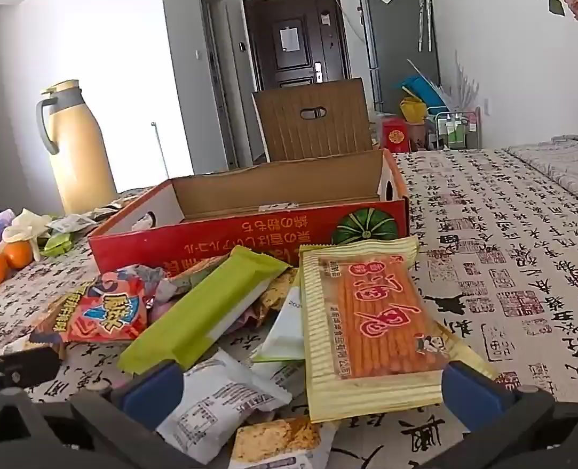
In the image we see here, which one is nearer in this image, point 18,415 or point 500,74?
point 18,415

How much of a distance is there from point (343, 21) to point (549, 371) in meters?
4.87

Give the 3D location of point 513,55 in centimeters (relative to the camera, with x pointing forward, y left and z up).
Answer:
(131.1, -88.7, 75.6)

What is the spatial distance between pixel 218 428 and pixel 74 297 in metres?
0.19

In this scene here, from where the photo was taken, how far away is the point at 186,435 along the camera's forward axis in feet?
0.58

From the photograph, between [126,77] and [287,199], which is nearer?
[287,199]

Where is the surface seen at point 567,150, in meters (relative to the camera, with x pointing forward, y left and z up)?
(0.637, -0.547, 0.182)

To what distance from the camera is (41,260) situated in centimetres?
57.8

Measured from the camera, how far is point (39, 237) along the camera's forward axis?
60.3 centimetres

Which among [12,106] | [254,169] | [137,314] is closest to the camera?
[137,314]

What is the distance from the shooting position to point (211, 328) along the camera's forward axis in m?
0.26

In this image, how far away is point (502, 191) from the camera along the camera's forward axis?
50.2 centimetres

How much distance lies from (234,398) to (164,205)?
408mm

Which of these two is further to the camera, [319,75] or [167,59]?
[319,75]

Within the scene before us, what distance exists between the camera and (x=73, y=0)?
2.51 m

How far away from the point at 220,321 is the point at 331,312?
0.08m

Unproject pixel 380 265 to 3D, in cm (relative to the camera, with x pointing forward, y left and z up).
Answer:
(26.9, -6.3, -2.1)

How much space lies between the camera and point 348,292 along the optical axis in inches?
9.80

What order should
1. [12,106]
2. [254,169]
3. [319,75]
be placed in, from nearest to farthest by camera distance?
1. [254,169]
2. [12,106]
3. [319,75]

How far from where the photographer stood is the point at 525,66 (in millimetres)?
1218

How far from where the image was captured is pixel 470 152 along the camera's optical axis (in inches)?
29.80

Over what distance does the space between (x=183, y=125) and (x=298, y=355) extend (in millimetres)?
2914

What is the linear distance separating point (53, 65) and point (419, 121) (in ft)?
9.84
